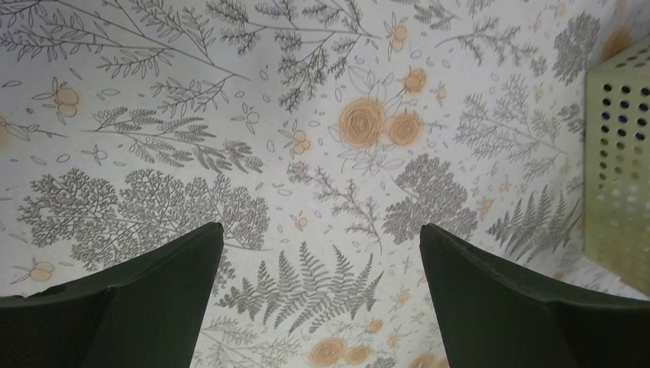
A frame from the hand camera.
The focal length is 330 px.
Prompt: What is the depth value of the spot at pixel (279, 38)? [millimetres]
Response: 216 millimetres.

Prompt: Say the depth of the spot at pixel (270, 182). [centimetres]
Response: 25.0 centimetres.

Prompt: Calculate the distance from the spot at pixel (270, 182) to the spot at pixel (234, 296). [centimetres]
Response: 10.4 centimetres.

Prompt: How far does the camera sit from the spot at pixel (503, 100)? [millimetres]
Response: 302 millimetres.

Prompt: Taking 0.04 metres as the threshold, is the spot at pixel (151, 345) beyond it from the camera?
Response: Yes.

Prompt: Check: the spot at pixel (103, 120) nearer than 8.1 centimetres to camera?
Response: No.

